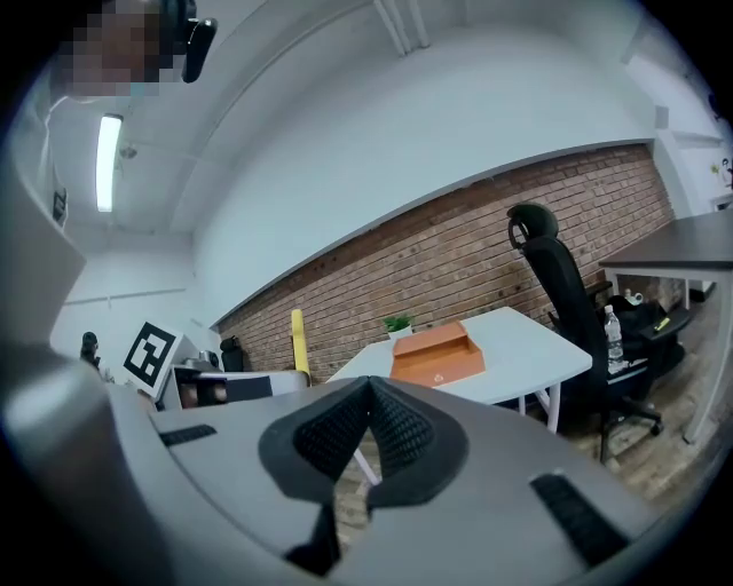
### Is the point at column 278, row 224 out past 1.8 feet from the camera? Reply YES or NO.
YES

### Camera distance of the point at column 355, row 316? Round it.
4 feet

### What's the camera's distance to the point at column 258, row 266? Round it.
5 feet

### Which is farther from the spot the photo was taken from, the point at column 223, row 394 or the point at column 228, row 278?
the point at column 228, row 278

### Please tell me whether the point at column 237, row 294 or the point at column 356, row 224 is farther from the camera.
the point at column 237, row 294

